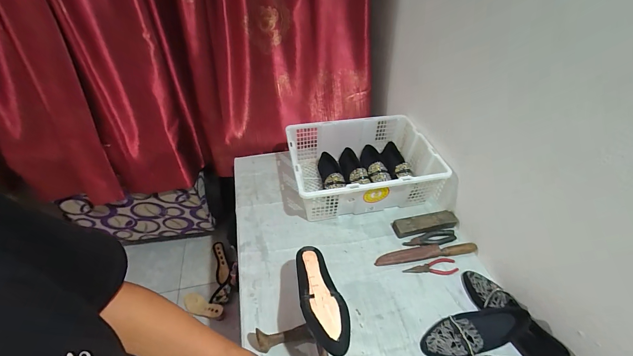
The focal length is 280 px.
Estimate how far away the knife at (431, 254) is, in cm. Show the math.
Edges: (376, 260), (476, 245)
Actual span across the view ≈ 30.1 cm
Span in the image = sqrt((476 - 376)^2 + (260 - 245)^2) = 101 px
Distance from the camera = focal length * actual span / span in the image = 280 * 30.1 / 101 = 83.4 cm
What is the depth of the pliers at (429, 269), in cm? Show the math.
Edges: (403, 270), (458, 270)
Actual span across the view ≈ 15.9 cm
Span in the image = 458 - 403 = 55 px
Distance from the camera = focal length * actual span / span in the image = 280 * 15.9 / 55 = 80.9 cm
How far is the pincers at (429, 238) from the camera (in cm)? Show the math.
Edges: (402, 244), (455, 235)
Actual span across the view ≈ 16.8 cm
Span in the image = sqrt((455 - 402)^2 + (244 - 235)^2) = 54 px
Distance from the camera = focal length * actual span / span in the image = 280 * 16.8 / 54 = 87.1 cm
